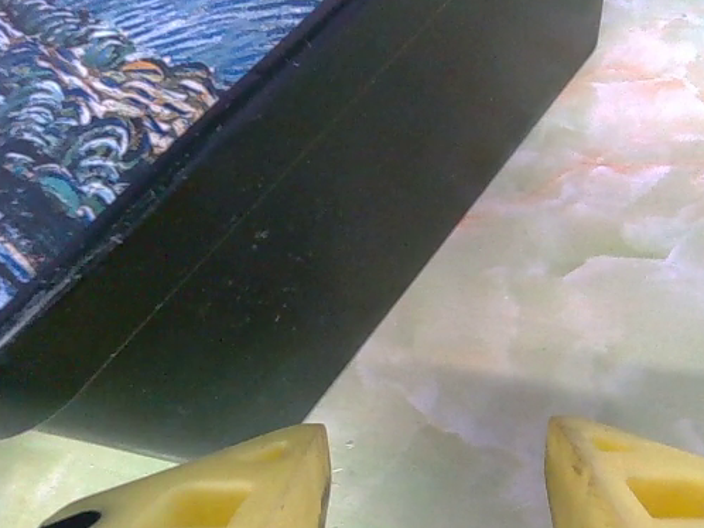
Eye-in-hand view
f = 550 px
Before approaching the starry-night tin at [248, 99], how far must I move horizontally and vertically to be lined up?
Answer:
Left: 2.5cm and up: 5.7cm
